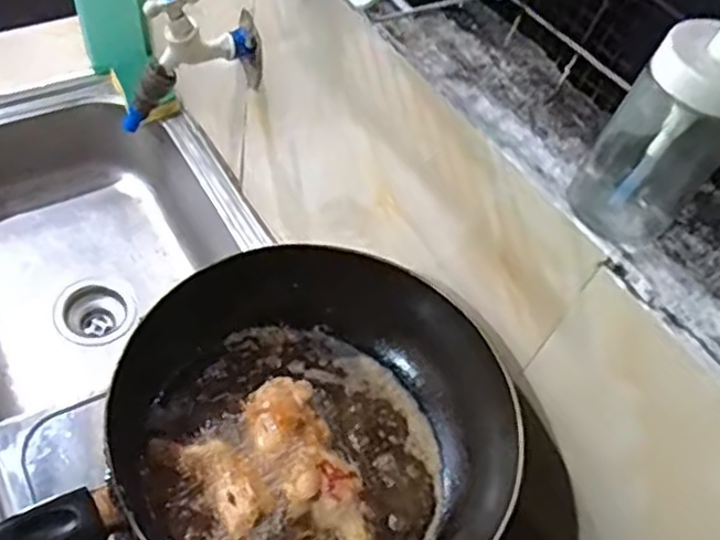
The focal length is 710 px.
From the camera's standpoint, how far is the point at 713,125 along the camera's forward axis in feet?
1.355

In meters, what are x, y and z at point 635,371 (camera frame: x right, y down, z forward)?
(0.160, 0.061, 0.457)

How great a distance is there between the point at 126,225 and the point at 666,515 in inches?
31.93

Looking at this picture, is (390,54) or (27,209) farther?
(27,209)

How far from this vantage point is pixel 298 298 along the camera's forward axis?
0.596 meters

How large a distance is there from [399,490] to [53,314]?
0.582 m

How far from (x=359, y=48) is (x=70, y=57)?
0.620 m

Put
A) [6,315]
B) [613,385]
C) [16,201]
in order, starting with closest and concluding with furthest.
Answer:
[613,385] → [6,315] → [16,201]

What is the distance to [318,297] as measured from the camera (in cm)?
59.3

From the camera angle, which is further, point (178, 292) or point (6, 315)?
point (6, 315)

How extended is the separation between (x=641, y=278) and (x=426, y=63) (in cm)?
21.7

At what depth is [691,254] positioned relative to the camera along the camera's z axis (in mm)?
464

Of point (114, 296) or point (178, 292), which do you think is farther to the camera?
point (114, 296)

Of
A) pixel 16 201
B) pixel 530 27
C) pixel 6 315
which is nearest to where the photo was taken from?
pixel 530 27

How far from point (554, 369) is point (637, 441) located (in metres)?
0.067

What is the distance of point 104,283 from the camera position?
968mm

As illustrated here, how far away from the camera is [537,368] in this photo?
0.528 meters

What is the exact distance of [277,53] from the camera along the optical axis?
710mm

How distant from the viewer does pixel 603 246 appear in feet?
1.500

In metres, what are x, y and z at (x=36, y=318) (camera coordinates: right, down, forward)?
(-0.437, 0.066, 0.897)

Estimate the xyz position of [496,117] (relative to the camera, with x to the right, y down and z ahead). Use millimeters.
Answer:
(90, -105, 516)

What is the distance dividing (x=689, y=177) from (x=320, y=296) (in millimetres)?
276

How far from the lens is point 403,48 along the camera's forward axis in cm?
55.2
